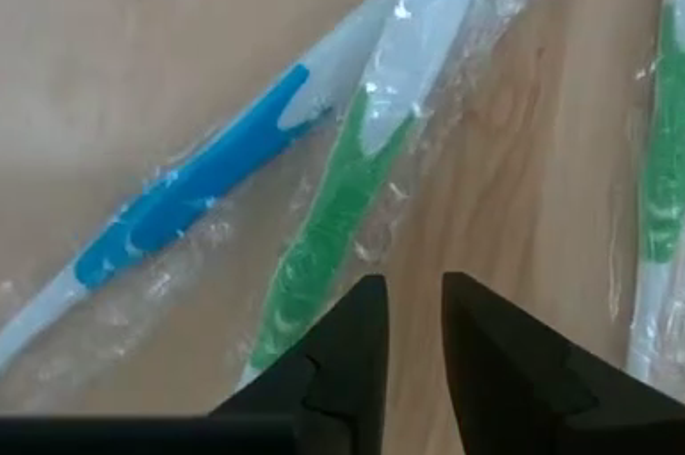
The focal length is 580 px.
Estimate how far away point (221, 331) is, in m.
0.124
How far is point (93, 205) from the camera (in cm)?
11.9
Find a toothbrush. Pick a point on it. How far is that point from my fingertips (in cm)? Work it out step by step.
Where the fingertips would meet: pixel (420, 296), depth ~ 11.0 cm
Toothbrush: pixel (424, 22), depth ~ 12.6 cm
Forward = object depth - fingertip depth = 12.6 - 11.0 = 1.6 cm
Right of the fingertips ~ 0.3 cm
Down from the fingertips ~ -5.7 cm
Total distance = sqrt(forward**2 + right**2 + down**2) = sqrt(1.6**2 + 0.3**2 + (-5.7)**2) = 5.9 cm
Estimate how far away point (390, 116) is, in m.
0.126
